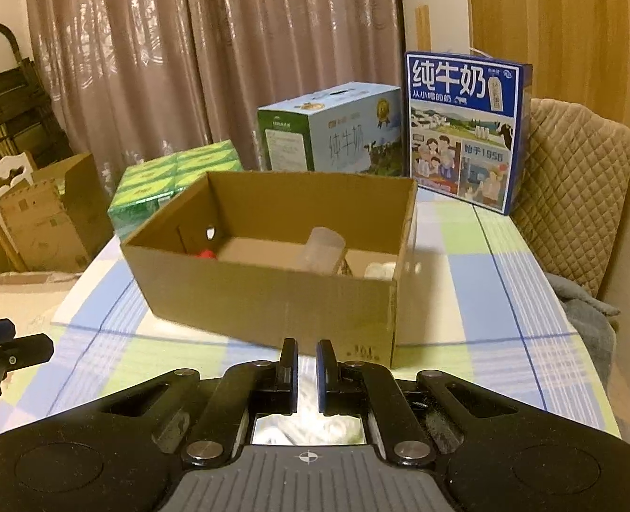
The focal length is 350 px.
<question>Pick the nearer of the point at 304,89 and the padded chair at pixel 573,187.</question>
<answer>the padded chair at pixel 573,187</answer>
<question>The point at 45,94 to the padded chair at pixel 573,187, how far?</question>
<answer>241 centimetres</answer>
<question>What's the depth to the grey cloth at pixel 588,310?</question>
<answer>64 centimetres</answer>
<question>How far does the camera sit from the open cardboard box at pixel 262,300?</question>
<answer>36 centimetres</answer>
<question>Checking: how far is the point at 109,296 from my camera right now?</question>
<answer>52 centimetres</answer>
